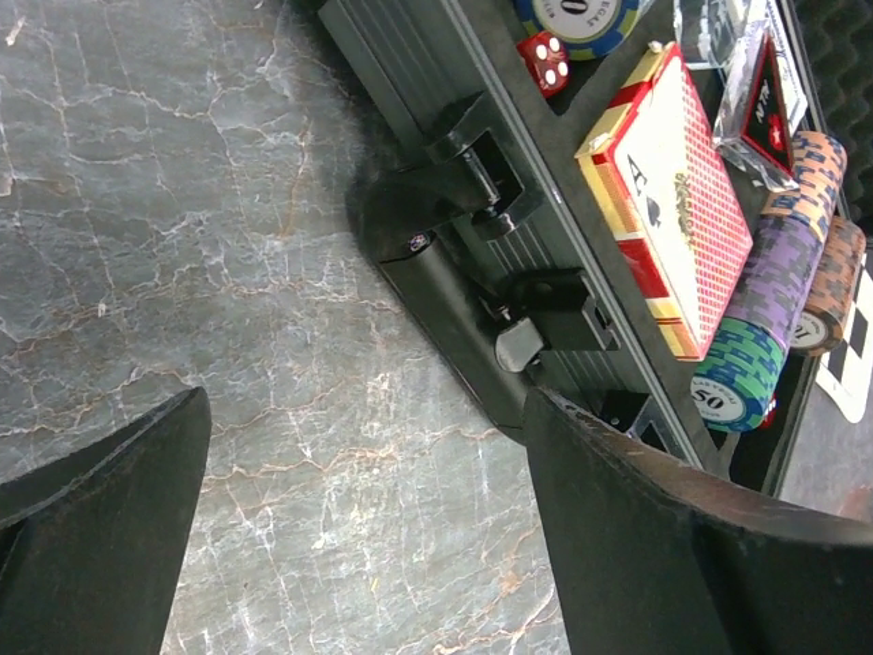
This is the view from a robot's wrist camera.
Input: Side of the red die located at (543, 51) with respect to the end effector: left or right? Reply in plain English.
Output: In the photo, the red die located at (543, 51) is found to the right of the gripper.
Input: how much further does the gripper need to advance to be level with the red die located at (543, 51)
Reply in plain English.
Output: In the pointing direction, the distance still to close between the jaws and the red die located at (543, 51) is 93 millimeters.
